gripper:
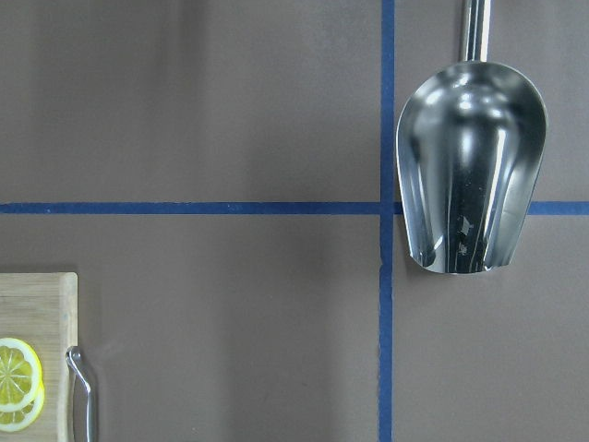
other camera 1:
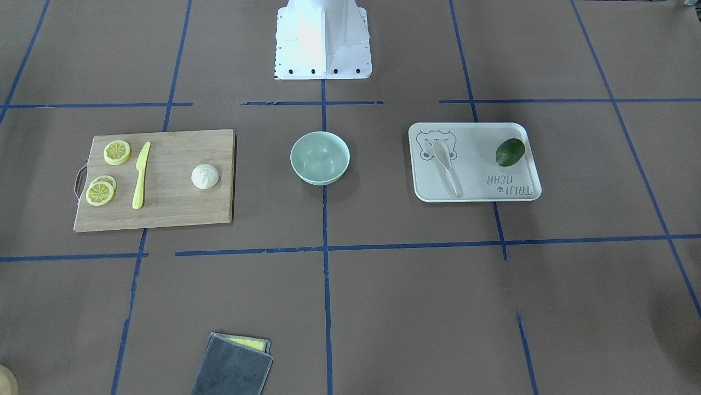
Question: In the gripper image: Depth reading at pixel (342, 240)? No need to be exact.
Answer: 338 mm

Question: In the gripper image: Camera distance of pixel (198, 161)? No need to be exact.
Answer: 357 mm

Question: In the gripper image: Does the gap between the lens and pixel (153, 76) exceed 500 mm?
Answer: nope

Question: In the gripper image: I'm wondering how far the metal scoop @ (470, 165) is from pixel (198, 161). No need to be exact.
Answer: 211 mm

